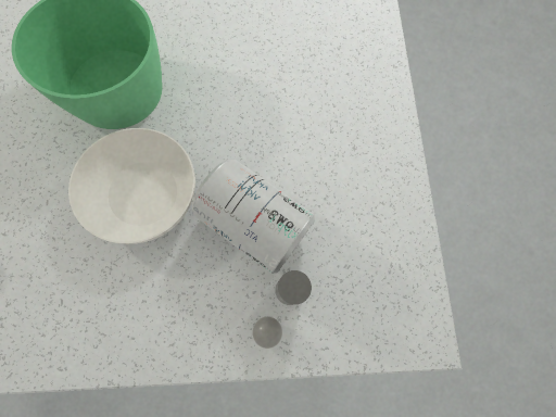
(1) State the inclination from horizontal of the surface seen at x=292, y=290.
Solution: 0 deg
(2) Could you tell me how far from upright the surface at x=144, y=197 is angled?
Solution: 90 deg
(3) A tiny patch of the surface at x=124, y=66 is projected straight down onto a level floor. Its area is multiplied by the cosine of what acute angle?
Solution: 0 deg
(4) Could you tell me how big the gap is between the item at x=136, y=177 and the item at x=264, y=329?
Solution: 0.130 metres
